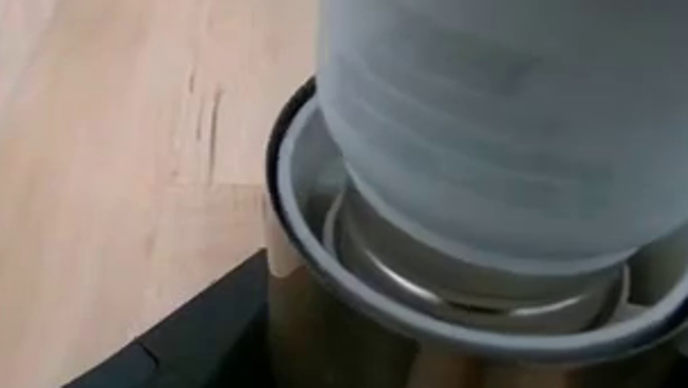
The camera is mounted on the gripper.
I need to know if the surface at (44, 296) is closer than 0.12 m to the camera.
Nope.
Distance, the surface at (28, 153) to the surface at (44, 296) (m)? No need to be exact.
0.05 m.
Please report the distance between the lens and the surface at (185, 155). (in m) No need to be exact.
0.18 m.
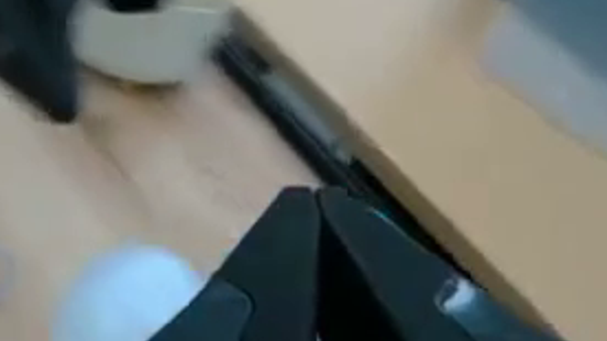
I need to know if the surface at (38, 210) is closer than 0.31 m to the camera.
Nope.
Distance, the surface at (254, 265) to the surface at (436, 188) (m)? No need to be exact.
0.64 m.
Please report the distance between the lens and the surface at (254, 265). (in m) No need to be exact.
0.08 m.
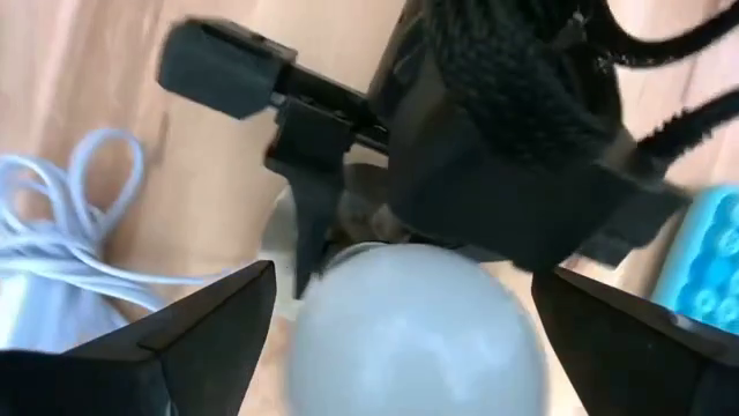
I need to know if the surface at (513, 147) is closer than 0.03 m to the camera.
Nope.
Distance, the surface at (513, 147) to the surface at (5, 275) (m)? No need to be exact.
0.22 m.
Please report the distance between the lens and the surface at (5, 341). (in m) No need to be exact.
0.16 m.
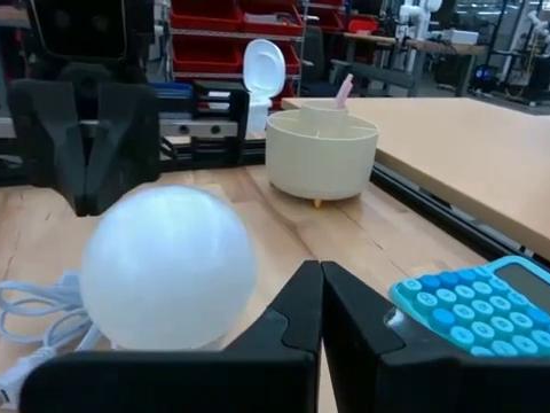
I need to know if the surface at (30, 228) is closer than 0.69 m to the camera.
Yep.
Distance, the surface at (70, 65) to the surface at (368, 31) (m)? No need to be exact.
4.25 m.
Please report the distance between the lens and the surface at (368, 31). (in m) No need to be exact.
3.91 m.
